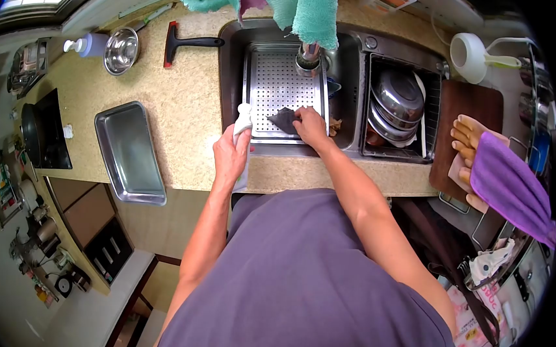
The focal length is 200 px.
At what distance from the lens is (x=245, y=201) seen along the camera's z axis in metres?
0.585

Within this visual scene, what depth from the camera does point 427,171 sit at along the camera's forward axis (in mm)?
553

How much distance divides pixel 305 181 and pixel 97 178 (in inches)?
34.00

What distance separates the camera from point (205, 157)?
556mm

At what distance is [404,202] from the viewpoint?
648 mm

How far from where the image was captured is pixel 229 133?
405 mm

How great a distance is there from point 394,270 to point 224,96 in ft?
1.745

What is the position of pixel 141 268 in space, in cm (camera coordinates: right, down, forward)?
(-158.3, 113.2, 176.0)

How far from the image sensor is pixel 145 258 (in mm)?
1902

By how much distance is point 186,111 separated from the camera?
492 millimetres

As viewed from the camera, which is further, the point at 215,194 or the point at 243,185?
the point at 243,185

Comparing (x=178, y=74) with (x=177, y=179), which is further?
(x=177, y=179)

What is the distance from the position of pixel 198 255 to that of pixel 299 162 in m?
0.353

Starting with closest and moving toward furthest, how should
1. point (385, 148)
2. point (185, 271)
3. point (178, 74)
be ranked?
point (185, 271)
point (178, 74)
point (385, 148)

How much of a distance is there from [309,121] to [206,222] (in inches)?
13.81

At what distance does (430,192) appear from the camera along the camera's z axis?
57.9 centimetres

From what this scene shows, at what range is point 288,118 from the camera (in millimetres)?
592

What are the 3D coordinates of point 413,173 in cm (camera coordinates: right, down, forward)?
(45.0, -0.2, 55.2)

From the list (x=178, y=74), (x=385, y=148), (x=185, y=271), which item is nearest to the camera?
(x=185, y=271)

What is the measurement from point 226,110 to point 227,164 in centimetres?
20.4

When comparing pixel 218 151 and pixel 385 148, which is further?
pixel 385 148

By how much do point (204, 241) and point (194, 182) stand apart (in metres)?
0.282

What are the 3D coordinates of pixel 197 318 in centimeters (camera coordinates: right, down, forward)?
(-9.8, 18.7, 19.2)
